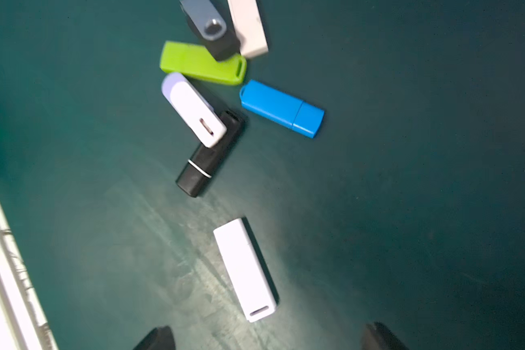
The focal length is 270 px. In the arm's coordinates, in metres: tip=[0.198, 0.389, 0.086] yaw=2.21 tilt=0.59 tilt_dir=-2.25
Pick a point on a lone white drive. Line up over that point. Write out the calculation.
Lone white drive: pixel (244, 269)
Going straight down, the gripper lands at: (281, 296)
Offset right in the picture: about -0.022 m
Offset up in the picture: about 0.015 m
Picture right, in the arm's axes = (cos(yaw), sin(yaw)) = (cos(2.21), sin(2.21)) = (-0.597, 0.803)
Picture up, in the arm's axes = (-sin(yaw), cos(yaw)) = (-0.803, -0.597)
Move = offset right * picture right + offset up * picture up = -0.022 * (-0.597, 0.803) + 0.015 * (-0.803, -0.597) = (0.001, -0.027) m
Target = tip + move = (0.198, 0.389) + (0.001, -0.027) = (0.199, 0.362) m
Distance to move = sqrt(0.001^2 + (-0.027)^2) = 0.027 m
Already lined up (within 0.02 m)? 0.027 >= 0.02, so no
